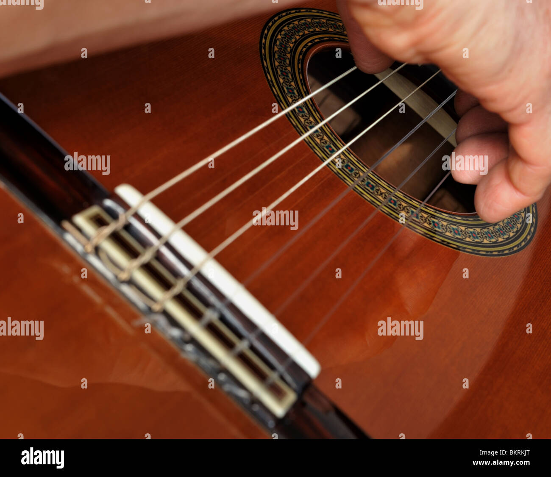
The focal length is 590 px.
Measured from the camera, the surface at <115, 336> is 13 cm away.
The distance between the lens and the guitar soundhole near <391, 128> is 25 cm.
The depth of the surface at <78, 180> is 15 cm.
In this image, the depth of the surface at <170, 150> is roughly 17 cm.
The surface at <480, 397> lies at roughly 18 cm from the camera.
